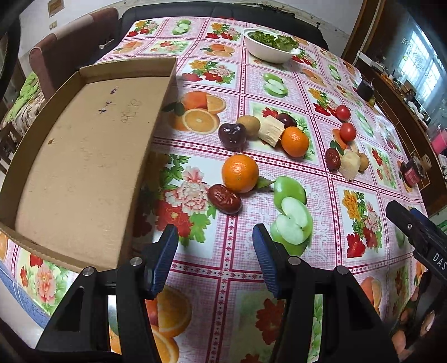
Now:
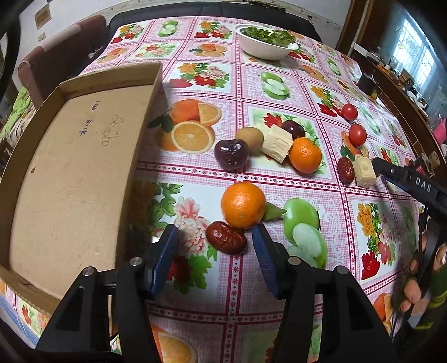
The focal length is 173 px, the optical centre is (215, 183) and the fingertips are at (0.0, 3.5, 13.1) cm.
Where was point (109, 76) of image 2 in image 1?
[128, 65]
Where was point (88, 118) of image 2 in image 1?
[107, 100]
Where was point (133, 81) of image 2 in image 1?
[151, 72]
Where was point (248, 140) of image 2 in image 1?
[246, 125]
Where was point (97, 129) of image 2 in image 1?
[116, 109]
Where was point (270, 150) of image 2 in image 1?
[265, 135]
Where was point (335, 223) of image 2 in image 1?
[320, 202]
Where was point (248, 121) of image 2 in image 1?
[249, 112]
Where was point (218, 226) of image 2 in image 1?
[218, 186]
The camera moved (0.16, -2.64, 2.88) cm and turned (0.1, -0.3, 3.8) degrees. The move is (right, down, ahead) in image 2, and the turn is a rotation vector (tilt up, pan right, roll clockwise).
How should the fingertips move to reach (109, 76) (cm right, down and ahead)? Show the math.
Match in image 1: (128, 65)
Lens distortion: too large to triangulate
Estimated depth ≈ 18.7 cm
Right of the camera ≈ -16.0 cm
Down from the camera ≈ -16.2 cm
Offset = (right, down, depth) - fingertips = (-16.0, -16.2, 18.7) - (0.0, 3.5, 13.1) = (-16.0, -19.7, 5.6) cm
Would closing now pinch that exact spot? no
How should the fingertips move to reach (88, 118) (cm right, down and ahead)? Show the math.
Match in image 1: (107, 100)
Lens distortion: too large to triangulate
Estimated depth ≈ 17.3 cm
Right of the camera ≈ -17.0 cm
Down from the camera ≈ -8.6 cm
Offset = (right, down, depth) - fingertips = (-17.0, -8.6, 17.3) - (0.0, 3.5, 13.1) = (-17.0, -12.1, 4.2) cm
Would closing now pinch that exact spot? no
